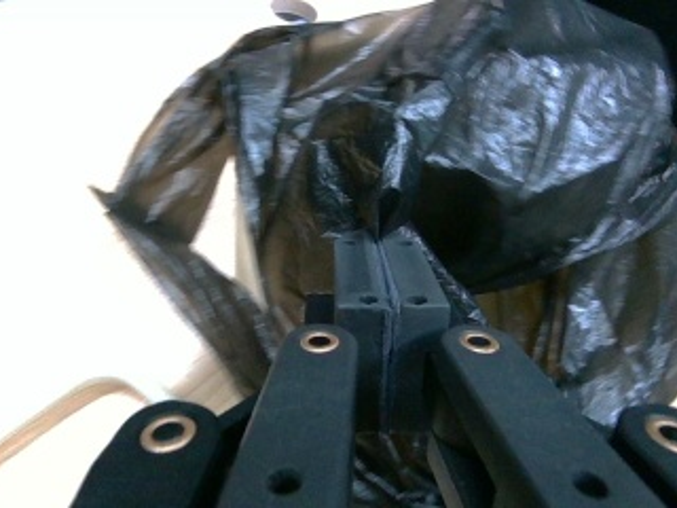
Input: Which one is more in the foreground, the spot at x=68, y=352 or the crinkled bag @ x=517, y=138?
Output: The crinkled bag @ x=517, y=138 is closer to the camera.
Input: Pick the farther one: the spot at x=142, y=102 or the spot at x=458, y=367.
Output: The spot at x=142, y=102.
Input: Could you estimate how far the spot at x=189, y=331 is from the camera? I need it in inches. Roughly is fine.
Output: 10 inches, roughly.
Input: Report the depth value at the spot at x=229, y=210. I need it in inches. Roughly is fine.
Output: 12 inches or so.
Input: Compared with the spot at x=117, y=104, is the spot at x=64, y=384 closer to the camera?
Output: yep
